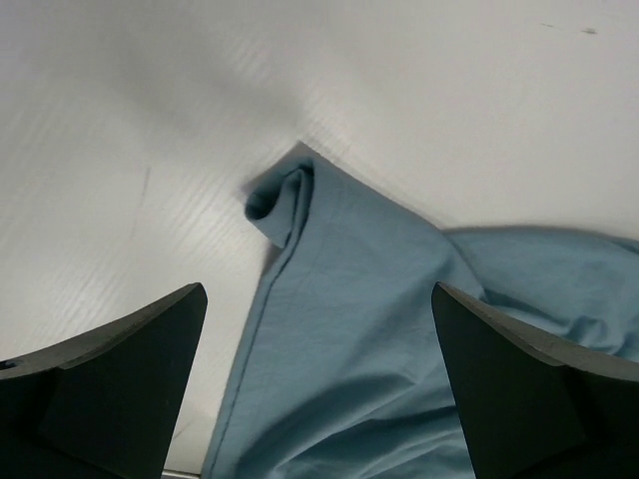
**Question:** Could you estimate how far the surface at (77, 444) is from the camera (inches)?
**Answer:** 2.9

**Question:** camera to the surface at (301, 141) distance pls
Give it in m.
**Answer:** 0.212

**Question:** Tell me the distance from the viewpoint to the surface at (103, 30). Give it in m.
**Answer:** 0.163

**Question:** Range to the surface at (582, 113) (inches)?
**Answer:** 10.1

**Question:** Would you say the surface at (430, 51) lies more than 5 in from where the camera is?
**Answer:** yes

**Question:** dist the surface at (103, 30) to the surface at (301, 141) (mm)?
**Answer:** 100

